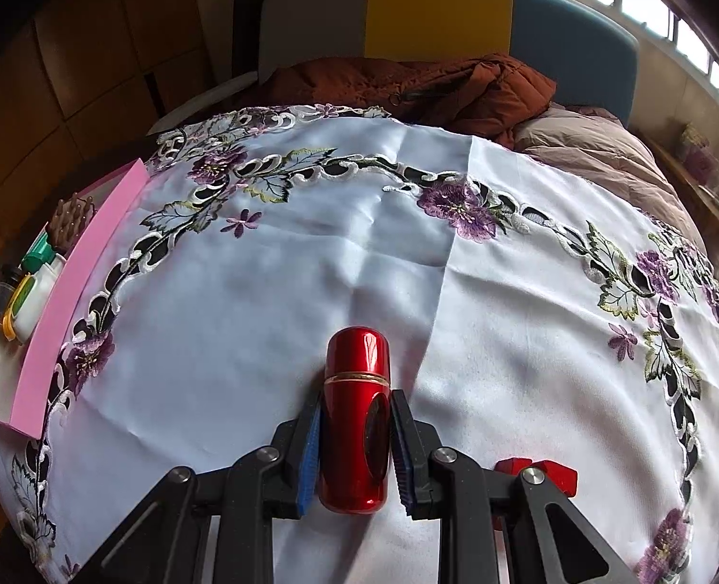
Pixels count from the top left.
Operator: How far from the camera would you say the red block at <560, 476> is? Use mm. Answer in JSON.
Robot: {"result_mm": 81}
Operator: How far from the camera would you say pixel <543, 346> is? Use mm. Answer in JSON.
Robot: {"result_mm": 131}
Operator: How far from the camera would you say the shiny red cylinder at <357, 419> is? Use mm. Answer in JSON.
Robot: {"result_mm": 94}
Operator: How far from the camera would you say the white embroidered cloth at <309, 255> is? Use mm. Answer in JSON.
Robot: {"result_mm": 163}
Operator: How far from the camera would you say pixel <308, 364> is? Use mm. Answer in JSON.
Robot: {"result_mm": 127}
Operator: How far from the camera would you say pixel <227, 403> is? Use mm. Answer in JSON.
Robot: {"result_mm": 115}
